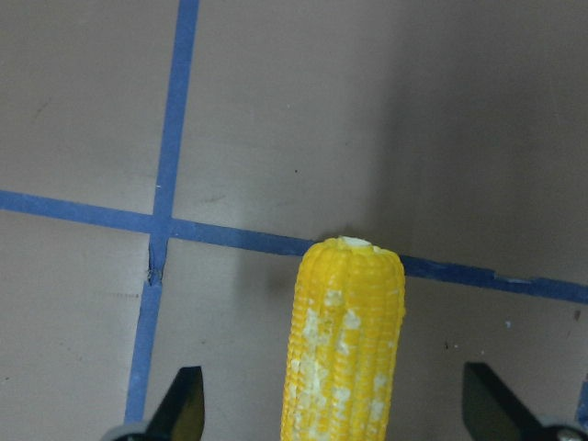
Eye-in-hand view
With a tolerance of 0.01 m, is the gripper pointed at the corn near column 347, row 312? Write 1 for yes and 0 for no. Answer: 0
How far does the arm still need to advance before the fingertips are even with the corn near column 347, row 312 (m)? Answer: about 0.017 m
